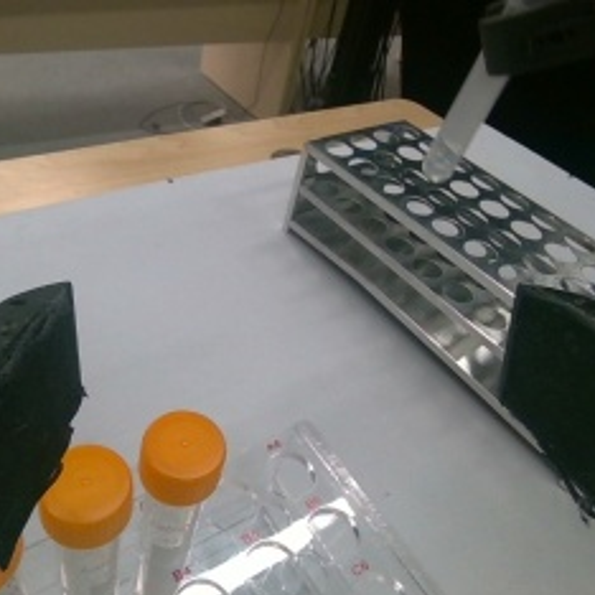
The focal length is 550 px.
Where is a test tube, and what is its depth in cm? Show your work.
Location: (85, 504)
Opposite edges: (44, 527), (123, 527)
Size in the image = 123 - 44 = 79 px
Actual size ≈ 1.7 cm
Depth = focal length × actual size / size in the image = 550 × 1.7 / 79 = 11.8 cm
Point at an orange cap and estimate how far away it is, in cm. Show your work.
Location: (184, 448)
Opposite edges: (183, 413), (183, 504)
Size in the image = 504 - 413 = 91 px
Actual size ≈ 2.2 cm
Depth = focal length × actual size / size in the image = 550 × 2.2 / 91 = 13.3 cm
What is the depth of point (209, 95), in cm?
223.3
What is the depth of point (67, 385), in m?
0.088
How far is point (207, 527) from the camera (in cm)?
17.2
